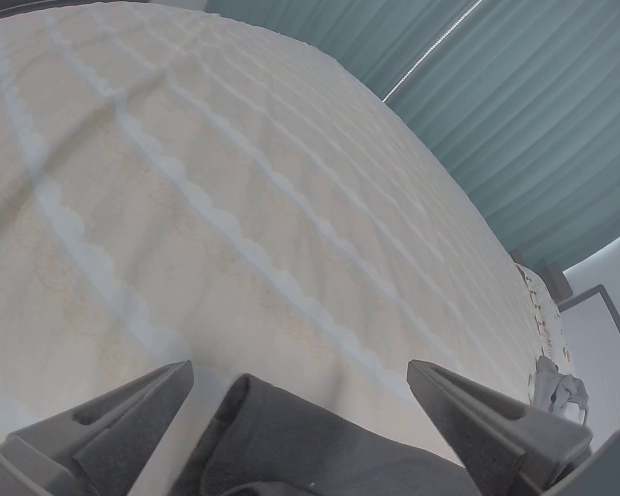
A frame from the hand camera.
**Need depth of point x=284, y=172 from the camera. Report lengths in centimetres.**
21.6 centimetres, roughly.

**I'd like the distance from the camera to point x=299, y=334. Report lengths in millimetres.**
The depth is 141 millimetres.

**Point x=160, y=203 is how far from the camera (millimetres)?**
It's 127 millimetres away.

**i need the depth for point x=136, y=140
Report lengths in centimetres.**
Close to 13.6 centimetres.

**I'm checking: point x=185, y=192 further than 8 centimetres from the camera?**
yes

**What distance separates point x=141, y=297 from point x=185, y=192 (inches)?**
3.0 inches

